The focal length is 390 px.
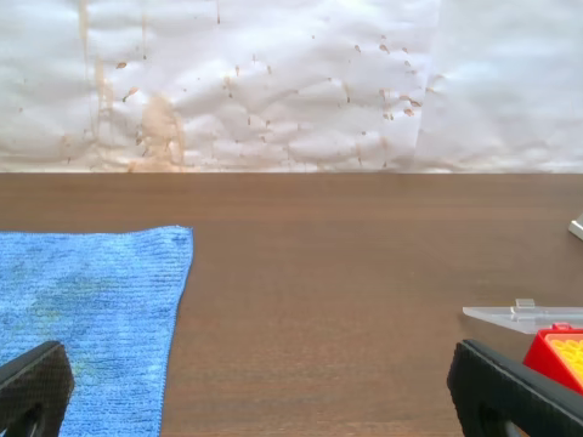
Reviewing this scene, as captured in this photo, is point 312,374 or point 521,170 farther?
point 521,170

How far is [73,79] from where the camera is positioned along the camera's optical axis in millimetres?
529

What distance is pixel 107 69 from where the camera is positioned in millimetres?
529

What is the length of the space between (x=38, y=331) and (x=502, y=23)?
26.35 inches

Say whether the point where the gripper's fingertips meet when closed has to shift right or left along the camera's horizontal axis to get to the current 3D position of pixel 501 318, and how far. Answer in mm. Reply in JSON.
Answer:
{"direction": "right", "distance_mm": 194}

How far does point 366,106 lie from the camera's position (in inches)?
23.47

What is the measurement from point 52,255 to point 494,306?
1.444 feet

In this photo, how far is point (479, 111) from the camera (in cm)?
62.2

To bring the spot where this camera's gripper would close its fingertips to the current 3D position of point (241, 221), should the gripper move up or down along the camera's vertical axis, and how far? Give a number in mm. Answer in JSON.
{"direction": "up", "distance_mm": 32}

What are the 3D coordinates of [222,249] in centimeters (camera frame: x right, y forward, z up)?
(-7.7, 43.2, -3.4)

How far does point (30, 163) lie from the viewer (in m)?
0.578

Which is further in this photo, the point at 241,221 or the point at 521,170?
the point at 521,170

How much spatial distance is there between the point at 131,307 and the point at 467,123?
1.797ft

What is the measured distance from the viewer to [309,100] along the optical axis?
582 millimetres

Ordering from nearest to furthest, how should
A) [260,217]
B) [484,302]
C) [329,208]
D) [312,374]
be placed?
[312,374], [484,302], [260,217], [329,208]

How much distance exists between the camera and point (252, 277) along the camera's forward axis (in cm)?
39.2

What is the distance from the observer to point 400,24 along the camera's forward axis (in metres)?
0.552

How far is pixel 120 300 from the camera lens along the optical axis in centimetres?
34.4

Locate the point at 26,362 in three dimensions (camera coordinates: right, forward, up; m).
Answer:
(-0.057, 0.078, -0.031)

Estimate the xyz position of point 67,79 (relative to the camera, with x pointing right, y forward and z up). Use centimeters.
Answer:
(-31.8, 52.8, 19.8)

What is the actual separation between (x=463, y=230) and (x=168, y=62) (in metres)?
0.447

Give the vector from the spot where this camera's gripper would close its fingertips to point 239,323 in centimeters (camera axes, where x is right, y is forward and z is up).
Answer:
(-3.5, 24.1, -5.5)

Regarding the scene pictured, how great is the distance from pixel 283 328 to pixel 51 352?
263 millimetres

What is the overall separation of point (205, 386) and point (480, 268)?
1.012 ft

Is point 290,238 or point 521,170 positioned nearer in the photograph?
point 290,238

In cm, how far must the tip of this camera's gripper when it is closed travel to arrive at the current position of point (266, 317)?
25.5

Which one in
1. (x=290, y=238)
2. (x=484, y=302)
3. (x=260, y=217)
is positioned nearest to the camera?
(x=484, y=302)
